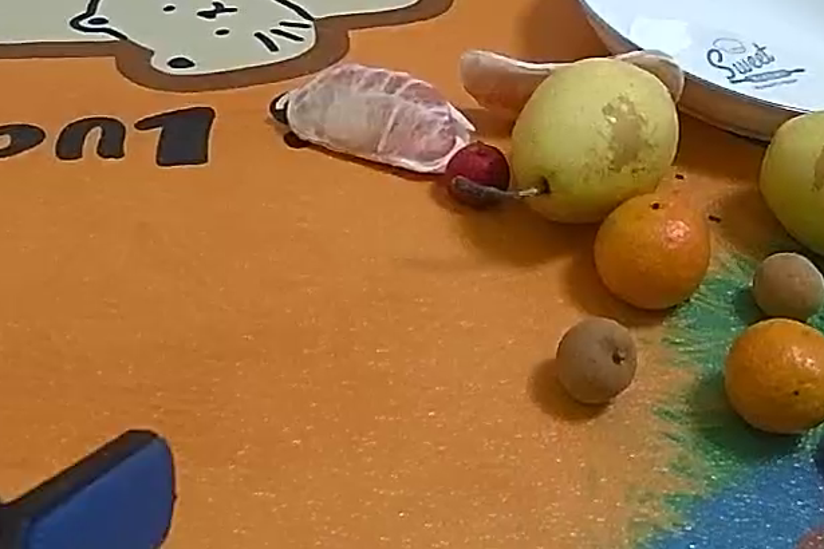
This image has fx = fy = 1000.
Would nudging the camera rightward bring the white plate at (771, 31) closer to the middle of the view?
Yes
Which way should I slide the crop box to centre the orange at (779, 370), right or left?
Right
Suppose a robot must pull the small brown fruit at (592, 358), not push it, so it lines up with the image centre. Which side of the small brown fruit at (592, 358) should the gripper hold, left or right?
Left
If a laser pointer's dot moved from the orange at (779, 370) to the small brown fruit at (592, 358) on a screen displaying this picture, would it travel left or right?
Left
